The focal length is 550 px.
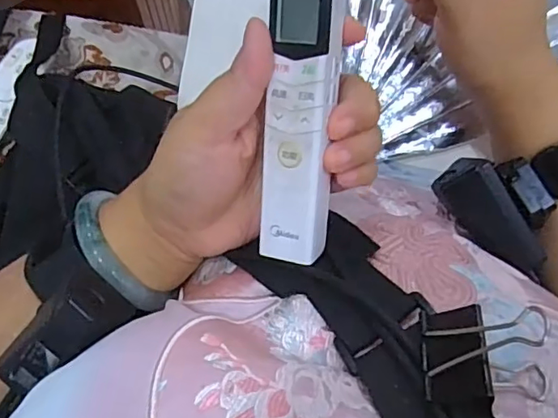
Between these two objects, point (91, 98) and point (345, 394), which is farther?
point (91, 98)

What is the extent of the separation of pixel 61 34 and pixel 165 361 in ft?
1.586

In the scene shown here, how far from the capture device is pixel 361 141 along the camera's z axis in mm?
258

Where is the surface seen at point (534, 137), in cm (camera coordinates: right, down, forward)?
(14.0, -3.9, 29.8)

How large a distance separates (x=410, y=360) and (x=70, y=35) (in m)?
0.519

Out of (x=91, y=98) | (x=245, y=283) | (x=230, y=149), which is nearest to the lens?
(x=230, y=149)

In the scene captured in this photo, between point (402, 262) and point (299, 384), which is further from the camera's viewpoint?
point (402, 262)

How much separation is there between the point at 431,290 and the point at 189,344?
11.8 cm

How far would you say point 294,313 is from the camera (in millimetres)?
259

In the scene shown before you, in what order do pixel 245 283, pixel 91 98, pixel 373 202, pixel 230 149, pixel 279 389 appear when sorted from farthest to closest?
pixel 91 98 → pixel 373 202 → pixel 245 283 → pixel 230 149 → pixel 279 389

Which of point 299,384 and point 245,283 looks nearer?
point 299,384

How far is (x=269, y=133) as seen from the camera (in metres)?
0.254

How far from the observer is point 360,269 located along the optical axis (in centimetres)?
26.9

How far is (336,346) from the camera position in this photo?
0.246 metres

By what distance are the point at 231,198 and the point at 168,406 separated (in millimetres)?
104

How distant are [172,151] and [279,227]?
2.46 inches

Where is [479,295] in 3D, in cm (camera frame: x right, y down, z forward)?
(9.5, 4.1, 26.0)

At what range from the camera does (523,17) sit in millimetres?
282

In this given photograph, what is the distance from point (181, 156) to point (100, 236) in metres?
0.070

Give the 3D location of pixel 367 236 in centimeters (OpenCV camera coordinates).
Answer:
(4.7, 1.5, 29.2)

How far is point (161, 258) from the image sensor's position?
0.284 m

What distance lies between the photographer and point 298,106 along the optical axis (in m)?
0.244

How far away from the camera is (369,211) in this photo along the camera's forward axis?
31.3 cm
